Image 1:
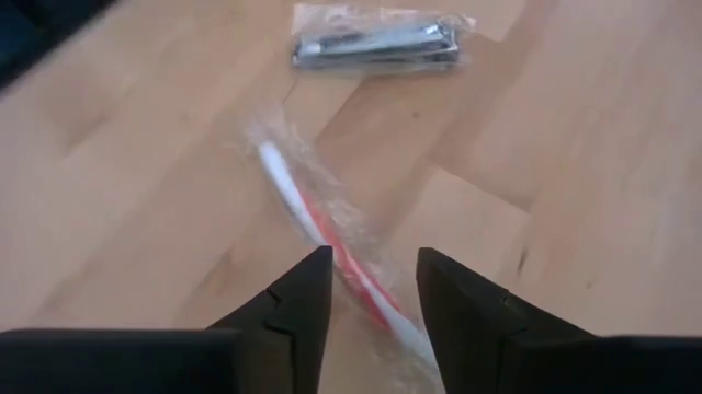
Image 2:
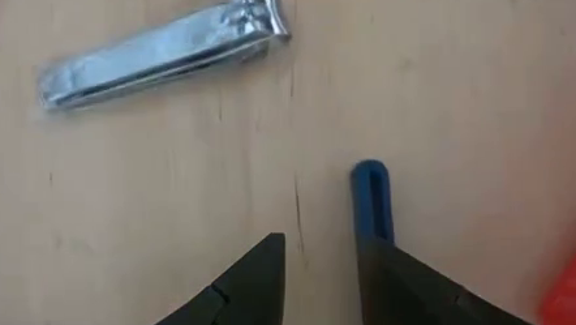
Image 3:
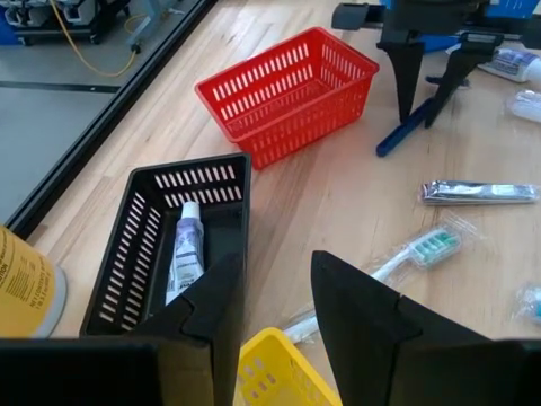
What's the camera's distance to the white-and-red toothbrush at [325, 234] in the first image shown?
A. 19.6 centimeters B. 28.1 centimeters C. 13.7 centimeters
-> C.
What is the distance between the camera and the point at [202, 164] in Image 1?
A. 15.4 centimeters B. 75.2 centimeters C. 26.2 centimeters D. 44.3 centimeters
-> A.
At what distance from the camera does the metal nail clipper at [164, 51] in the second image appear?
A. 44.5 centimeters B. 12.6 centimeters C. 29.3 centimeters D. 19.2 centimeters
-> B.
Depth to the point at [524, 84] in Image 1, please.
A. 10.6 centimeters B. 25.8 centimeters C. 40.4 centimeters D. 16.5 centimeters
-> D.
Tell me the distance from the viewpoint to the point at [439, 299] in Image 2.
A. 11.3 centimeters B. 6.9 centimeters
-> B.
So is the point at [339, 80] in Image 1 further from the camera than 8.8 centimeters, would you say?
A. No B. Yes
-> B.
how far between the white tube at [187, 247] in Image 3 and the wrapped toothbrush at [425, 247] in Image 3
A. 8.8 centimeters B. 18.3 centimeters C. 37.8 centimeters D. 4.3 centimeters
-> B.
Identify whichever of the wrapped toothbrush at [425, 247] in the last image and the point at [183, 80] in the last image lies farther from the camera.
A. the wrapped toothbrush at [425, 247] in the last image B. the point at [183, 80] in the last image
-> B.
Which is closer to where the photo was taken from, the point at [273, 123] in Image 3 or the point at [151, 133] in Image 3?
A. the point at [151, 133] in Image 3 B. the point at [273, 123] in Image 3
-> B.
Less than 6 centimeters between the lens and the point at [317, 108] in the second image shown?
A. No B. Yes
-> A.
